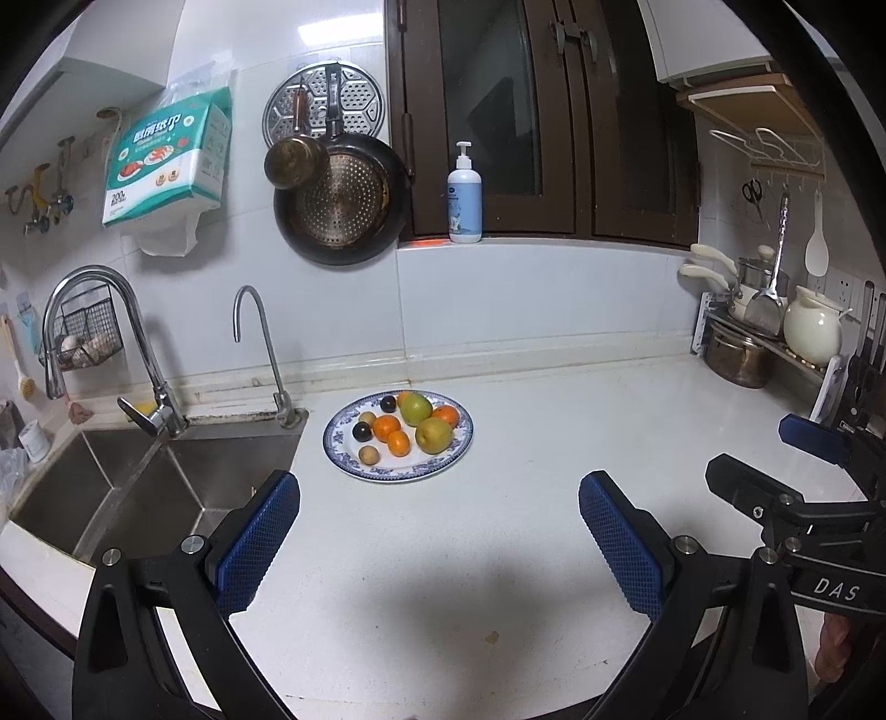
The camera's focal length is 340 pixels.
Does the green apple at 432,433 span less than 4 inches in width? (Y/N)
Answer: Y
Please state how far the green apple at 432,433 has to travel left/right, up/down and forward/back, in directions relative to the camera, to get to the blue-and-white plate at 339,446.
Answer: 5.3 inches to the left, 1.0 inches down, 1.2 inches forward
